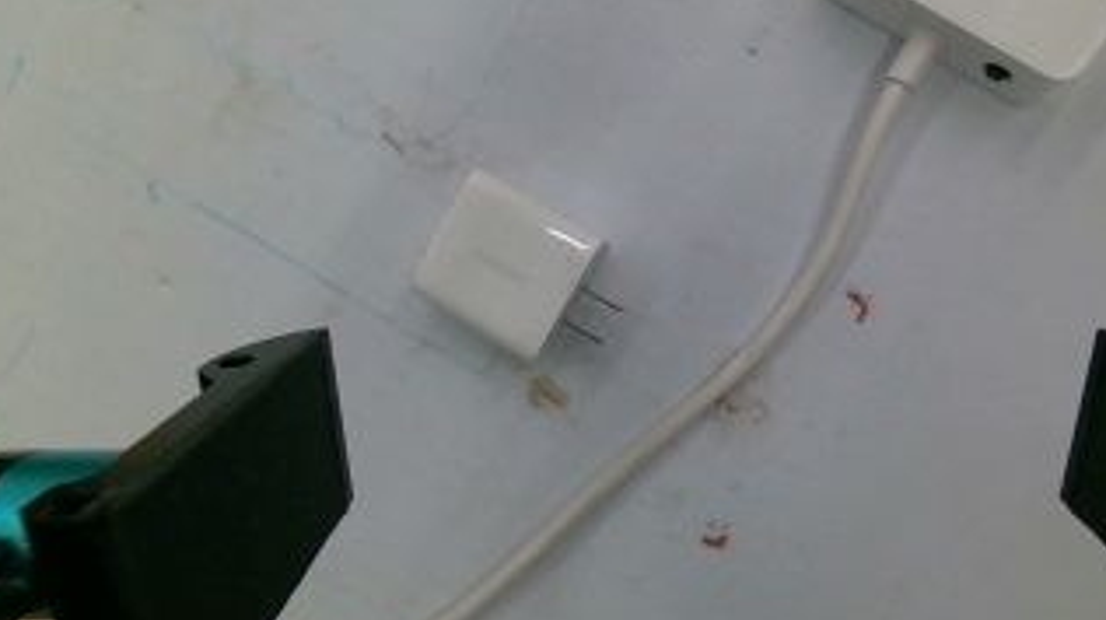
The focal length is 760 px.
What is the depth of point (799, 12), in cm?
25.2
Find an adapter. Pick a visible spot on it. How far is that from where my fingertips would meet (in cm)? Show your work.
Where the fingertips would meet: at (702, 397), depth ≈ 11.4 cm
Adapter: at (512, 260), depth ≈ 24.3 cm
Ahead = object depth - fingertip depth = 24.3 - 11.4 = 12.9 cm
Right of the fingertips ≈ -4.9 cm
Down from the fingertips ≈ -3.5 cm
Distance = sqrt(ahead^2 + right^2 + down^2) = sqrt(12.9^2 + (-4.9)^2 + (-3.5)^2) = 14.2 cm
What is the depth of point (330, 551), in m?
0.287
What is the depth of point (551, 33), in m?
0.261
